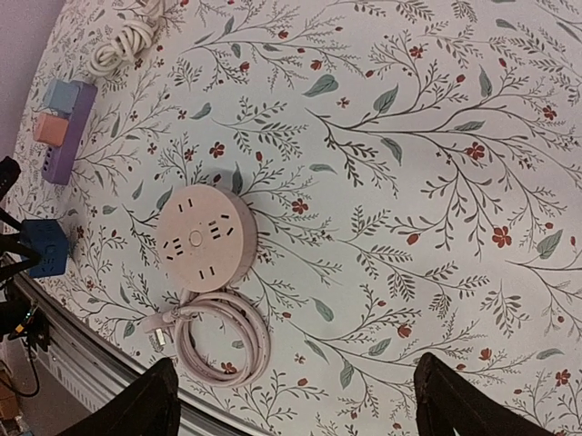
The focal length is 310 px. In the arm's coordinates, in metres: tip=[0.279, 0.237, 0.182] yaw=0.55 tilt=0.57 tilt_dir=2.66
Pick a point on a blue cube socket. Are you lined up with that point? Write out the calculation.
Blue cube socket: at (43, 235)
Going straight down, the gripper lands at: (359, 286)
Offset right in the picture ≈ -0.398 m
Offset up in the picture ≈ 0.048 m
Picture right, in the arm's axes = (cos(yaw), sin(yaw)) = (cos(0.55), sin(0.55)) = (0.853, 0.523)
Picture up, in the arm's axes = (-sin(yaw), cos(yaw)) = (-0.523, 0.853)
Move = offset right * picture right + offset up * picture up = -0.398 * (0.853, 0.523) + 0.048 * (-0.523, 0.853) = (-0.365, -0.167) m
Target = tip + move = (0.279, 0.237) + (-0.365, -0.167) = (-0.086, 0.070) m
Distance to move = sqrt((-0.365)^2 + (-0.167)^2) = 0.401 m
Lined up (within 0.02 m)? 0.401 >= 0.02, so no
